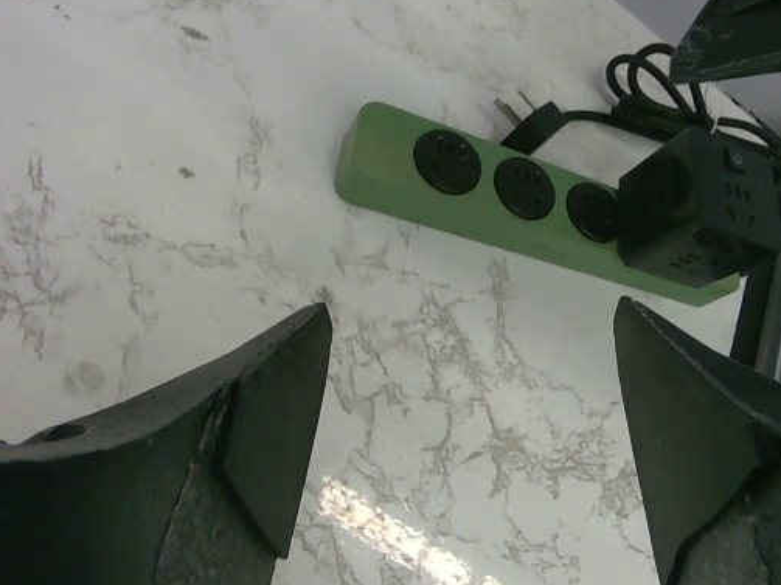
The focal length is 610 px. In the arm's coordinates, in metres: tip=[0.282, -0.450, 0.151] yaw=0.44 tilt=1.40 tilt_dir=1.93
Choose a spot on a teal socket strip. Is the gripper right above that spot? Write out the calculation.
Teal socket strip: pixel (378, 177)
Spot straight below the gripper: (337, 427)
Error right in the image: about 0.000 m
Error up in the image: about 0.108 m
Image right, in the arm's axes = (cos(yaw), sin(yaw)) = (cos(0.44), sin(0.44)) = (0.905, 0.426)
Image up, in the arm's axes = (-sin(yaw), cos(yaw)) = (-0.426, 0.905)
Move = error right * image right + error up * image up = 0.000 * (0.905, 0.426) + 0.108 * (-0.426, 0.905) = (-0.046, 0.098) m
Goal = tip + move = (0.282, -0.450) + (-0.046, 0.098) = (0.236, -0.352) m
Distance to move = sqrt((-0.046)^2 + 0.098^2) = 0.108 m
Lined up (within 0.02 m)? 0.108 >= 0.02, so no
